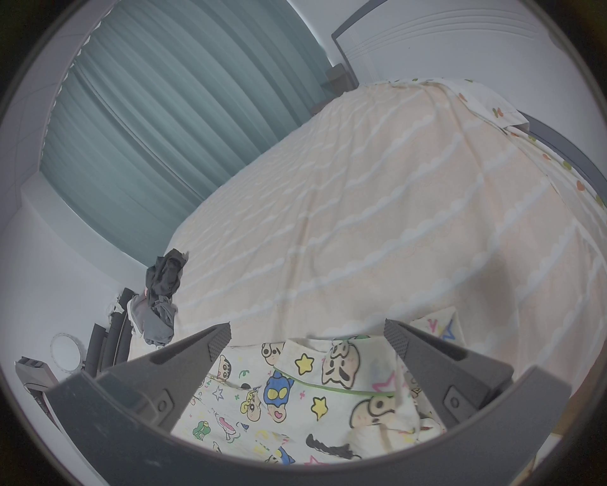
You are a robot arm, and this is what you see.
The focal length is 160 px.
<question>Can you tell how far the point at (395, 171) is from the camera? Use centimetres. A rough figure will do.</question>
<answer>24 centimetres.</answer>
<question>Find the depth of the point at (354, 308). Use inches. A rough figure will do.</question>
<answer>7 inches.</answer>
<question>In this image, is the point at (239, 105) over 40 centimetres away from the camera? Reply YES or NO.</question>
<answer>YES.</answer>
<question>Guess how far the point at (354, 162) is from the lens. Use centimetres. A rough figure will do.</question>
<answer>32 centimetres.</answer>
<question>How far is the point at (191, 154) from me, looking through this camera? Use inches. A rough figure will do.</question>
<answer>47 inches.</answer>
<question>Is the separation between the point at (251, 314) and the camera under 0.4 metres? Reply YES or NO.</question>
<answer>YES.</answer>
